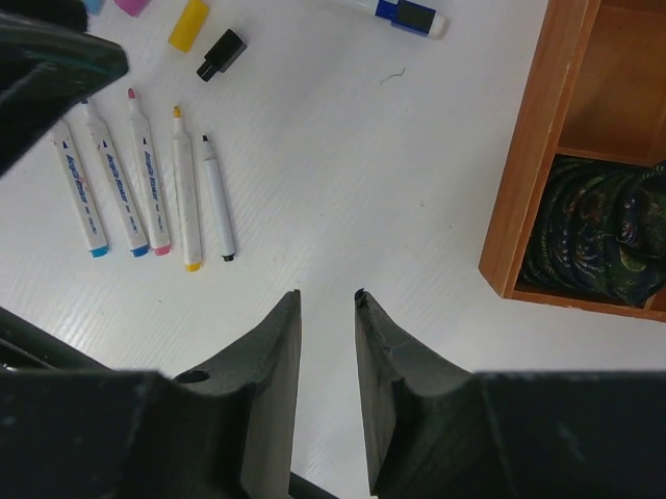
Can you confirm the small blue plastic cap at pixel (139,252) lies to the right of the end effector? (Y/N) N
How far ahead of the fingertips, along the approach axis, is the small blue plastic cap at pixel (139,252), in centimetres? 10.0 centimetres
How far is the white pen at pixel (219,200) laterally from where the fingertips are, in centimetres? Left 7.5 centimetres
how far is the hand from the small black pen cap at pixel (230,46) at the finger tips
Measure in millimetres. 176 millimetres
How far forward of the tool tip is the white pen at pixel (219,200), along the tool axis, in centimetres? 11.9 centimetres
